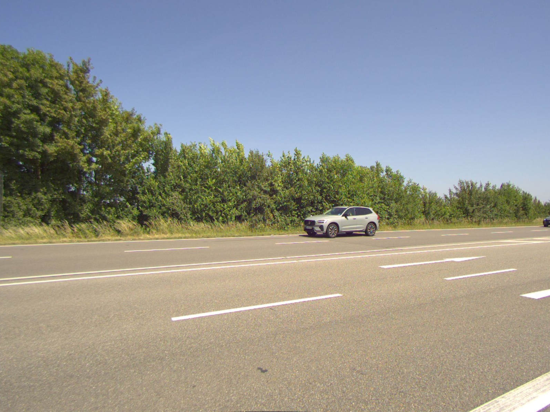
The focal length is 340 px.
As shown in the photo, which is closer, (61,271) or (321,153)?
(61,271)

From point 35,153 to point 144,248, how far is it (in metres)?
8.99

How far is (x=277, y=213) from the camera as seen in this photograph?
78.7 feet

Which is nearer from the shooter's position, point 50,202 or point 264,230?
point 50,202

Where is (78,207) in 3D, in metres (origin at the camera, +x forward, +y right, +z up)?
(17.52, -10.21, -0.07)

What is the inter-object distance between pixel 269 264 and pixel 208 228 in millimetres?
11202

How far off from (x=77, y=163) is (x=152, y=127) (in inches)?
251

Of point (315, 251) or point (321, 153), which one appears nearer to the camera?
point (315, 251)

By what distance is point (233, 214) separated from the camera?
74.0ft

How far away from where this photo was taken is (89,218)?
17775 millimetres

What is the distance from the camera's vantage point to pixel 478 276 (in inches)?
295

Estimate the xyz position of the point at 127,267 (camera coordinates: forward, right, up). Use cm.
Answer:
(783, -344, -138)

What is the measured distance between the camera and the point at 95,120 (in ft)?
56.0

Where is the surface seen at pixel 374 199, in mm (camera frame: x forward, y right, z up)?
(27893, 8200, 520)

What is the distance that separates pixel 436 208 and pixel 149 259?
30.9 metres

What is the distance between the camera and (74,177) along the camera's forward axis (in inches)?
708

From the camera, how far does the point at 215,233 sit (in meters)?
17.5

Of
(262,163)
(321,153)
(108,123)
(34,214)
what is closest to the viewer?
(34,214)

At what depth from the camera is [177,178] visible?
20.1 meters

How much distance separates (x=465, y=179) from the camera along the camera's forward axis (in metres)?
37.0

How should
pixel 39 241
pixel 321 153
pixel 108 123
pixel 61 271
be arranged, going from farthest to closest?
pixel 321 153 > pixel 108 123 > pixel 39 241 > pixel 61 271

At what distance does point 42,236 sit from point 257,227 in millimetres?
11160

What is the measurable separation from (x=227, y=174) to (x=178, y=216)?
14.2 feet
